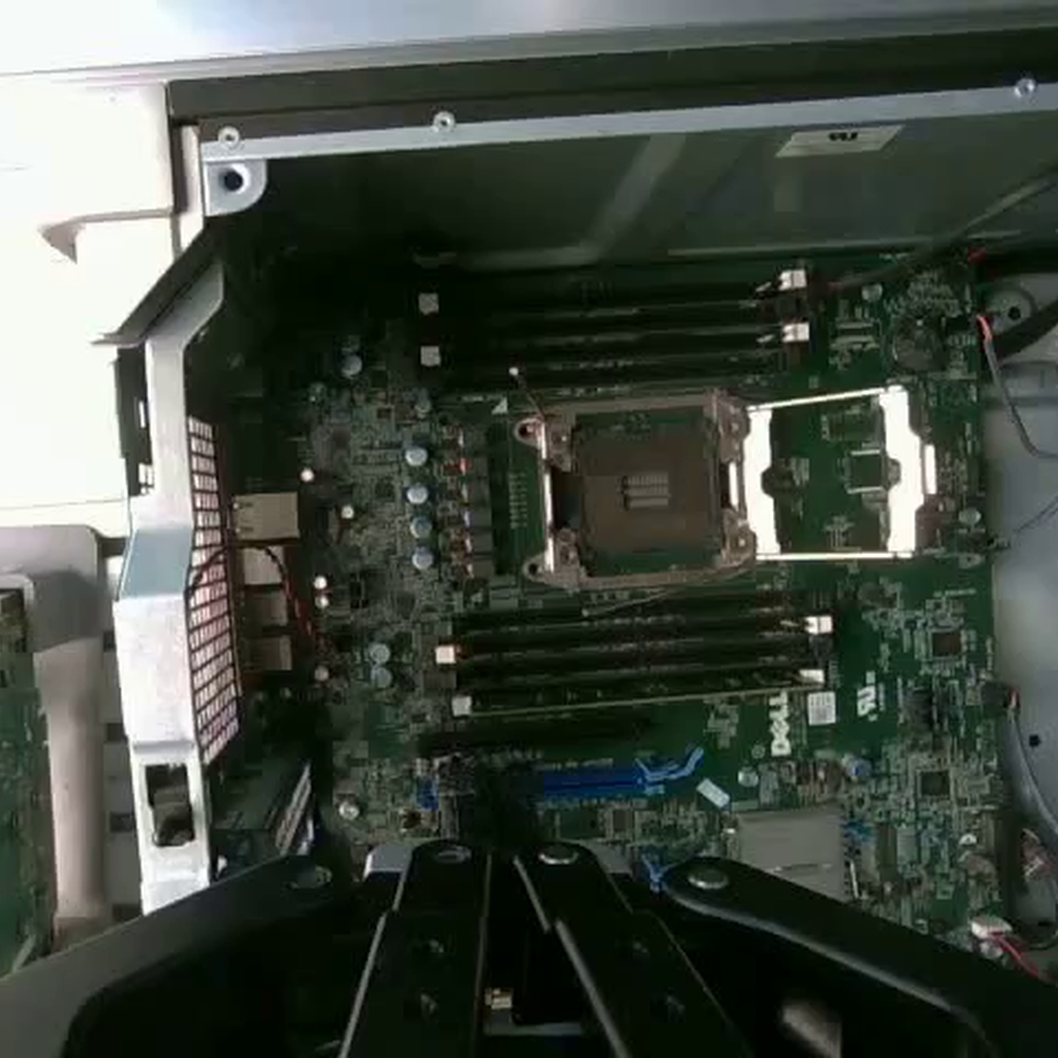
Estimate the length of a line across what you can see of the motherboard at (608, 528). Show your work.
Real span ≈ 23.3 cm
Edge pixels: (608, 270), (608, 843)
Span in pixels = 843 - 270 = 573 px
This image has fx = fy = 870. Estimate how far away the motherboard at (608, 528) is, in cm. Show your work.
Depth = focal length * real span / span in pixels = 870 * 23.3 / 573 = 35.4 cm
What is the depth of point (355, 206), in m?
0.253
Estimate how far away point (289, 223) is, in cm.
26.1
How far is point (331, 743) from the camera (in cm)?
35.3
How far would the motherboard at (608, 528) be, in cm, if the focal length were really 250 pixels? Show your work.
Depth = focal length * real span / span in pixels = 250 * 23.3 / 573 = 10.2 cm
